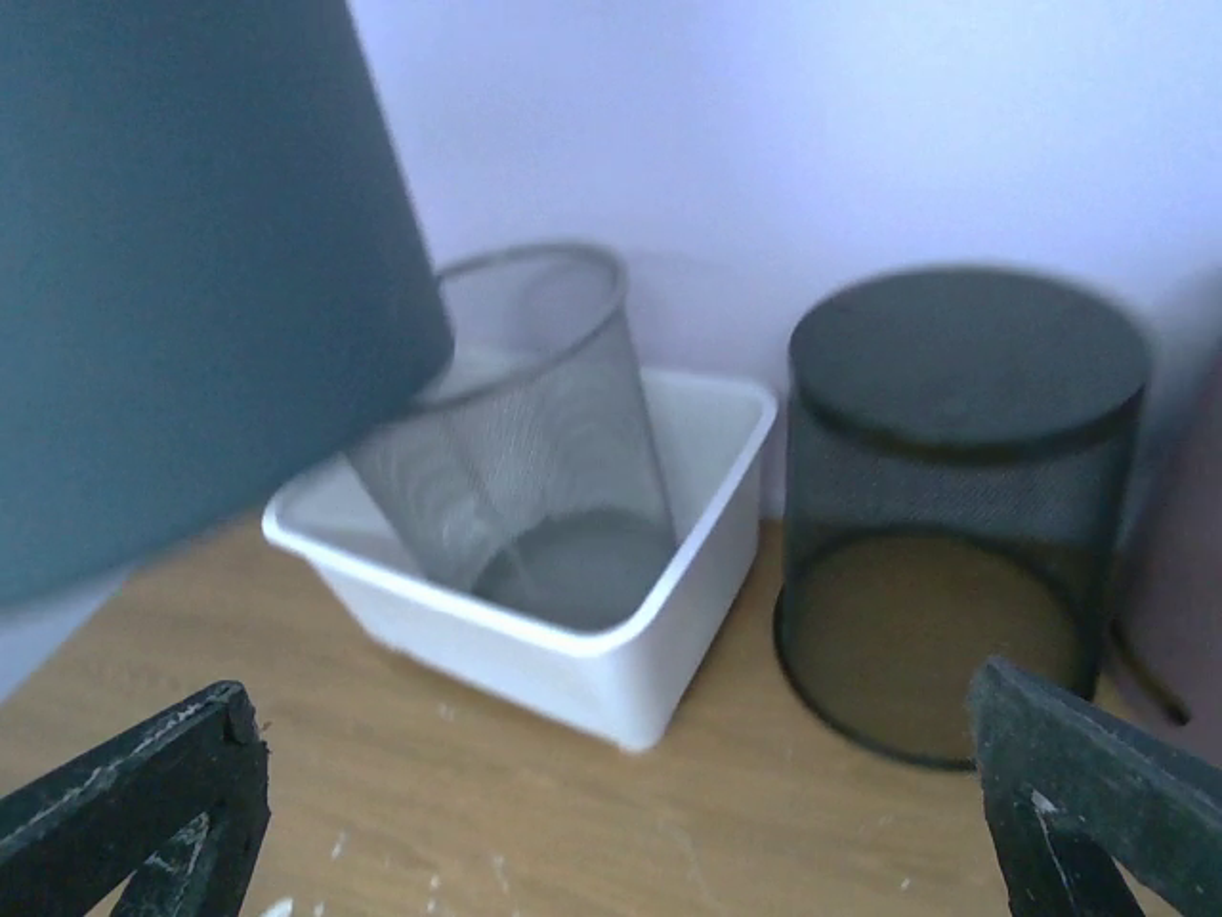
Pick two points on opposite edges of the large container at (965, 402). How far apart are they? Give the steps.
True span: about 33.0 cm
Opposite edges: (903, 759), (983, 270)
Apparent span = sqrt((983 - 903)^2 + (759 - 270)^2) = 496 px
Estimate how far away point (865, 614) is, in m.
0.607
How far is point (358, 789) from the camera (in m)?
0.571
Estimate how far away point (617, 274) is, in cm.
47.8
